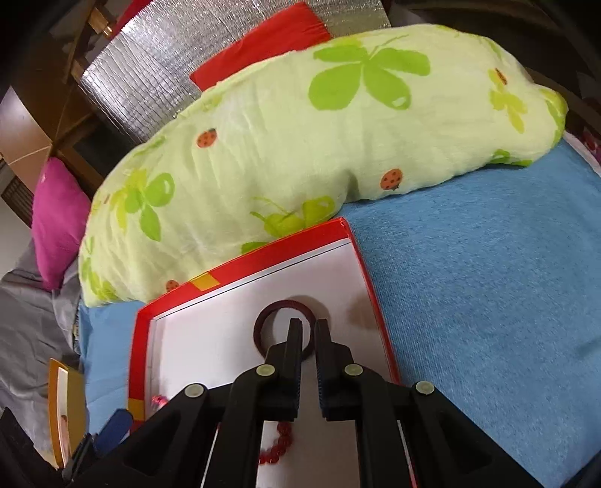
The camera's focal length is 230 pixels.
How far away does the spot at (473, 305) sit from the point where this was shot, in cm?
11.9 cm.
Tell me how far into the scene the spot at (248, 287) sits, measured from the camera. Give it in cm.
19.5 cm.
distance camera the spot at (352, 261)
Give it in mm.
165 mm.
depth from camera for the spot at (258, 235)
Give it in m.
0.193 m.
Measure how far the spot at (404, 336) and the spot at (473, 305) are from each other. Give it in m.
0.051 m.
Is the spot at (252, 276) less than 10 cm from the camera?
No.
